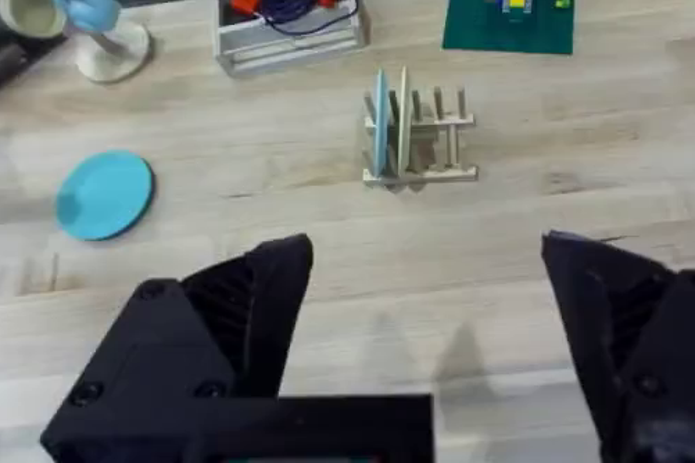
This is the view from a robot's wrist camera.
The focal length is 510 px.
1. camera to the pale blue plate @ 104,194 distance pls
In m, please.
0.604
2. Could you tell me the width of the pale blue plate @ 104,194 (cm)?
11.8
